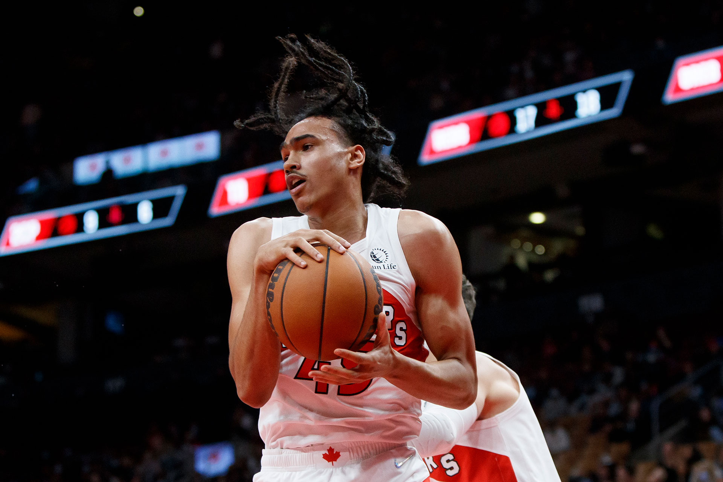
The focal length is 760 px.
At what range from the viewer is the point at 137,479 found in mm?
12836

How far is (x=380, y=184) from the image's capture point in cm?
296

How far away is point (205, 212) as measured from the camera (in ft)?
46.1

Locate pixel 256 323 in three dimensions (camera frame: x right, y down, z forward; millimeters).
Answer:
(-293, 229, 2111)

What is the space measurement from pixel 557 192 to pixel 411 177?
9.59ft

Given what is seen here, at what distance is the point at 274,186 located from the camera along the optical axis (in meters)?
13.1

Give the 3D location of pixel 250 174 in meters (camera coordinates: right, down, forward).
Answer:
(-1.98, -1.19, 13.59)

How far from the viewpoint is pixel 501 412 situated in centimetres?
345

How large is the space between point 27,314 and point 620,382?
1720 cm

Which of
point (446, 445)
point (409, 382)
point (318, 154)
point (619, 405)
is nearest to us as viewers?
point (409, 382)

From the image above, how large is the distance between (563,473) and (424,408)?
21.3 ft

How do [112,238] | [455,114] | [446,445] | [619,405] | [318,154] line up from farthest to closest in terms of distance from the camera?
[112,238]
[455,114]
[619,405]
[446,445]
[318,154]

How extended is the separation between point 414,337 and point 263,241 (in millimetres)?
592

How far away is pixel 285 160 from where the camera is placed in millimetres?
2566

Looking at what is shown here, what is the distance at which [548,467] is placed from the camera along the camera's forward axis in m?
3.41

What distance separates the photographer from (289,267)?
203cm

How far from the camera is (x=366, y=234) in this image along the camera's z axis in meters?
2.53

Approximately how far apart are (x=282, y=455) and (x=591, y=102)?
32.7ft

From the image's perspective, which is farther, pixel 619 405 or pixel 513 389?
pixel 619 405

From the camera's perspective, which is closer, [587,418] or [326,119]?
[326,119]

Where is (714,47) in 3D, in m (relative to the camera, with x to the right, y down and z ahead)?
(4.88, -2.68, 10.51)

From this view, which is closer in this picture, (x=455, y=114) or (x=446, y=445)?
(x=446, y=445)

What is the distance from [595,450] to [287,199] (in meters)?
6.52
